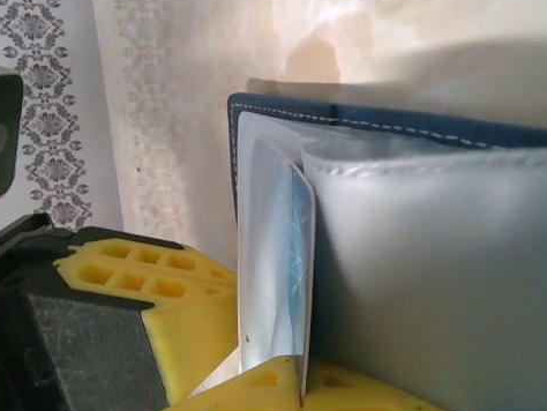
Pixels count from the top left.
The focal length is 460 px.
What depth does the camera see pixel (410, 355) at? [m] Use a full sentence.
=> In camera coordinates, pixel (410, 355) has a depth of 0.073 meters.
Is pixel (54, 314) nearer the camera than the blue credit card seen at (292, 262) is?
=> No
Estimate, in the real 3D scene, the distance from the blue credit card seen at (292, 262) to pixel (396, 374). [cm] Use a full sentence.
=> The distance of the blue credit card seen at (292, 262) from pixel (396, 374) is about 3.1 centimeters.
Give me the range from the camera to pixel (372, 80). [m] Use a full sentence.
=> Seen from the camera, pixel (372, 80) lies at a depth of 0.084 meters.
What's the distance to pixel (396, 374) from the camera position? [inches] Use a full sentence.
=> Seen from the camera, pixel (396, 374) lies at a depth of 3.0 inches.
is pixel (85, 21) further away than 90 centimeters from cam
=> No
